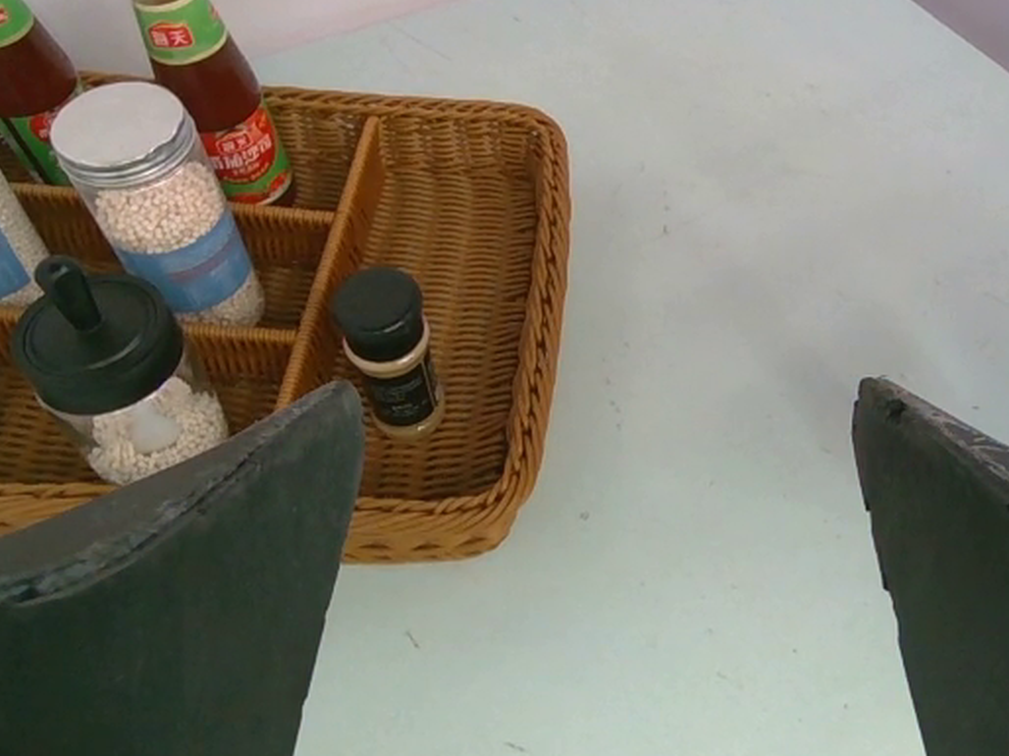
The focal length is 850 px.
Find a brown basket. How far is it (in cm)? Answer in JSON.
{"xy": [430, 175], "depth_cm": 58.2}
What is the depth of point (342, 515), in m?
0.14
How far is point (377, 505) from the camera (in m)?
0.38
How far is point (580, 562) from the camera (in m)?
0.43
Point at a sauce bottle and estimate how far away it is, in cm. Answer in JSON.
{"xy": [14, 61], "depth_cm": 45.2}
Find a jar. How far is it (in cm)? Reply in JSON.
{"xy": [124, 132], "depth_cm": 37.9}
